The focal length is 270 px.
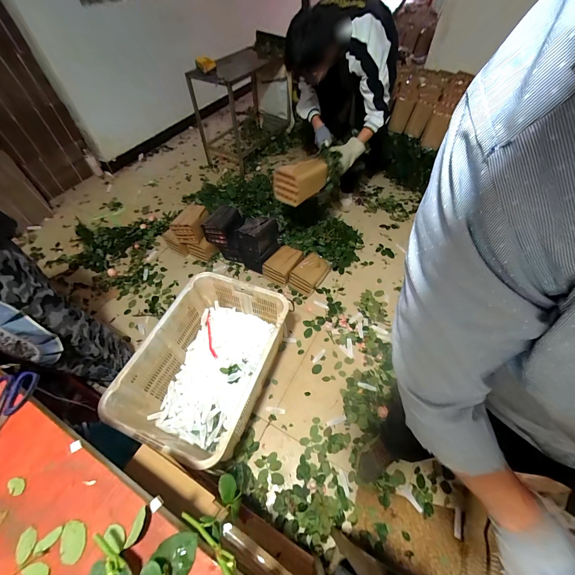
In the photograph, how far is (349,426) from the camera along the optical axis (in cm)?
118.1

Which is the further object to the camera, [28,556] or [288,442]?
[288,442]

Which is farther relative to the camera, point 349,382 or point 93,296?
point 93,296

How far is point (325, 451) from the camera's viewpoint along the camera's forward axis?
3.722ft

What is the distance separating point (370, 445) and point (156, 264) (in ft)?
5.363

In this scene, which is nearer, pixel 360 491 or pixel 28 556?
pixel 28 556

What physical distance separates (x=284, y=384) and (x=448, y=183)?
1260 mm

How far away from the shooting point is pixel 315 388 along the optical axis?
51.05 inches

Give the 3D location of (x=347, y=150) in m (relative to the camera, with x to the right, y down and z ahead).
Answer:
(0.328, -0.742, 1.467)

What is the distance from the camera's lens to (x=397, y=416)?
3.802ft

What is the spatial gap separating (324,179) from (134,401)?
1.321 metres

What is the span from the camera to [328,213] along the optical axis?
207.0 centimetres

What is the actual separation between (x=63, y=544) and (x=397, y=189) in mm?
2645

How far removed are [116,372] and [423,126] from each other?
264.9 cm

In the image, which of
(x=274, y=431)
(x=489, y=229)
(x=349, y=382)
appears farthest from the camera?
(x=349, y=382)

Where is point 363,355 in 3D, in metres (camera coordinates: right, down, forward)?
(0.386, 0.347, 1.378)

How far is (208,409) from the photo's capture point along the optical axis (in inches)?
46.78

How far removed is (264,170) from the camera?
8.587ft

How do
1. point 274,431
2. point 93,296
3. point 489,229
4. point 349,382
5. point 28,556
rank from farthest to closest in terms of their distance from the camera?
point 93,296 > point 349,382 > point 274,431 > point 28,556 > point 489,229

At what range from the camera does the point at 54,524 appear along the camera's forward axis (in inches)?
15.71

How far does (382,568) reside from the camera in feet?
2.657

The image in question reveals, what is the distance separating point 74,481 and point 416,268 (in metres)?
0.587

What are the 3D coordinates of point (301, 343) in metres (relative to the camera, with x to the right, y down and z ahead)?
(0.074, 0.298, 1.438)
